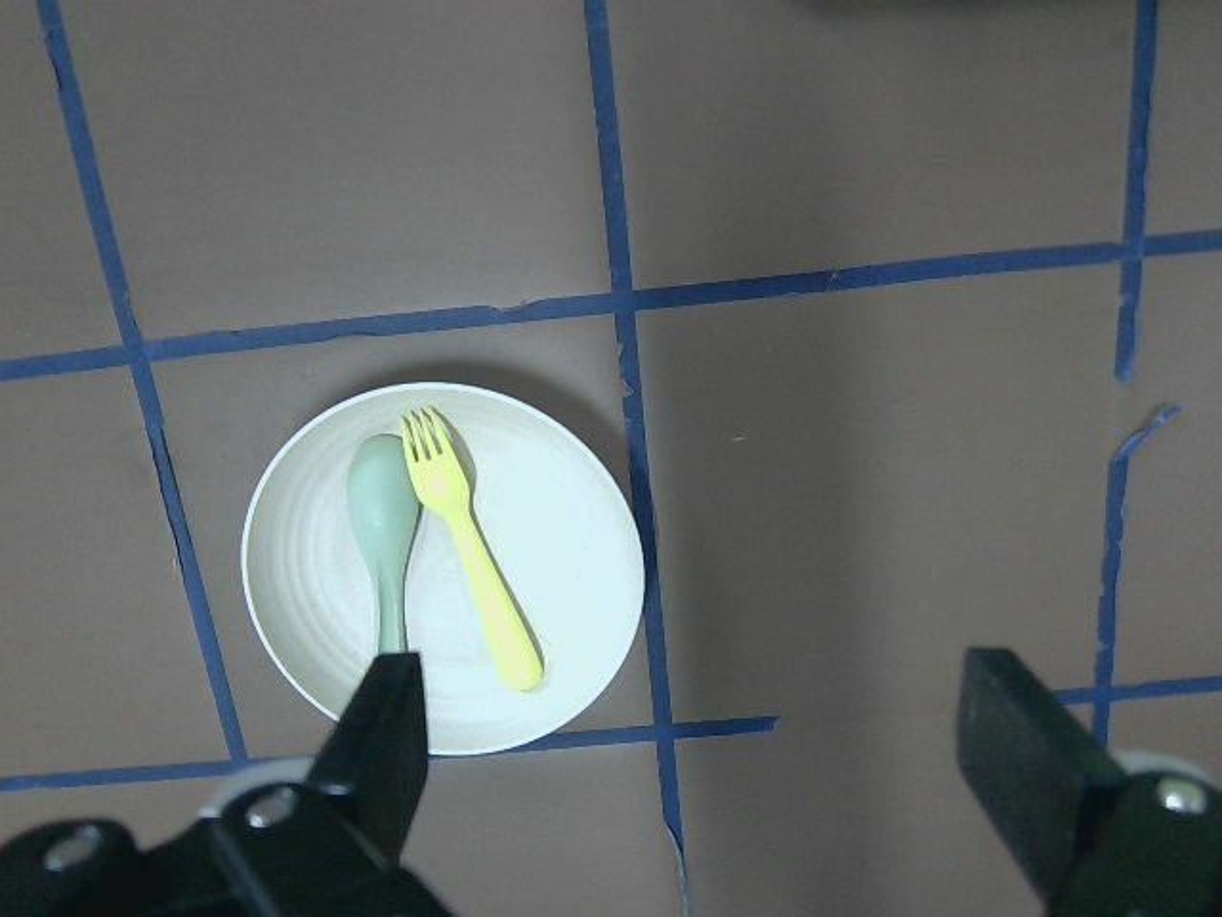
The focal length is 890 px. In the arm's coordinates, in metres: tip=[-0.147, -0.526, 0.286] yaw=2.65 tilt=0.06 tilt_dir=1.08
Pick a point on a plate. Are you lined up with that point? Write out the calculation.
Plate: pixel (575, 554)
Going straight down, the gripper lands at: (662, 376)
Gap right in the picture: about -0.047 m
Gap up in the picture: about -0.093 m
Picture right, in the arm's axes = (cos(yaw), sin(yaw)) = (cos(2.65), sin(2.65)) = (-0.882, 0.472)
Picture up, in the arm's axes = (-sin(yaw), cos(yaw)) = (-0.472, -0.882)
Move = gap right * picture right + gap up * picture up = -0.047 * (-0.882, 0.472) + (-0.093) * (-0.472, -0.882) = (0.085, 0.060) m
Goal = tip + move = (-0.147, -0.526) + (0.085, 0.060) = (-0.062, -0.466) m
Distance to move = sqrt(0.085^2 + 0.060^2) = 0.104 m
Lined up (within 0.02 m)? 0.104 >= 0.02, so no
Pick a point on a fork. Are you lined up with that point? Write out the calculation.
Fork: pixel (472, 554)
Going straight down, the gripper lands at: (662, 376)
Gap right in the picture: about -0.098 m
Gap up in the picture: about -0.086 m
Picture right, in the arm's axes = (cos(yaw), sin(yaw)) = (cos(2.65), sin(2.65)) = (-0.882, 0.472)
Picture up, in the arm's axes = (-sin(yaw), cos(yaw)) = (-0.472, -0.882)
Move = gap right * picture right + gap up * picture up = -0.098 * (-0.882, 0.472) + (-0.086) * (-0.472, -0.882) = (0.127, 0.030) m
Goal = tip + move = (-0.147, -0.526) + (0.127, 0.030) = (-0.020, -0.496) m
Distance to move = sqrt(0.127^2 + 0.030^2) = 0.130 m
Lined up (within 0.02 m)? 0.130 >= 0.02, so no
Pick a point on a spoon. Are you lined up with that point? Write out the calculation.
Spoon: pixel (380, 528)
Going straight down, the gripper lands at: (662, 376)
Gap right in the picture: about -0.140 m
Gap up in the picture: about -0.069 m
Picture right, in the arm's axes = (cos(yaw), sin(yaw)) = (cos(2.65), sin(2.65)) = (-0.882, 0.472)
Picture up, in the arm's axes = (-sin(yaw), cos(yaw)) = (-0.472, -0.882)
Move = gap right * picture right + gap up * picture up = -0.140 * (-0.882, 0.472) + (-0.069) * (-0.472, -0.882) = (0.156, -0.005) m
Goal = tip + move = (-0.147, -0.526) + (0.156, -0.005) = (0.009, -0.531) m
Distance to move = sqrt(0.156^2 + (-0.005)^2) = 0.156 m
Lined up (within 0.02 m)? 0.156 >= 0.02, so no
